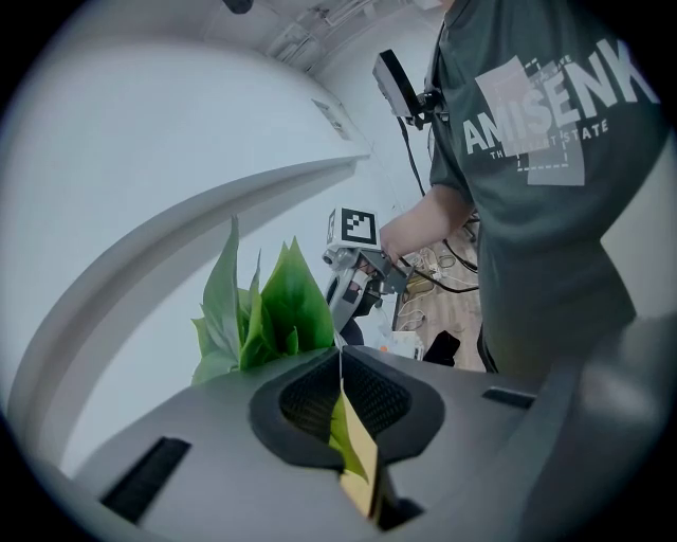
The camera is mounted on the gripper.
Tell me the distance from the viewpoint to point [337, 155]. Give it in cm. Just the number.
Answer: 107.9
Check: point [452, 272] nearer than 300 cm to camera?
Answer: Yes.
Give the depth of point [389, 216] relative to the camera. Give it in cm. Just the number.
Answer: 206.8
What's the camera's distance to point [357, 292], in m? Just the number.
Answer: 0.222
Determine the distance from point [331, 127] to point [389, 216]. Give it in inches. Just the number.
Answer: 51.3
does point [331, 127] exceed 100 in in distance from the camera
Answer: No.
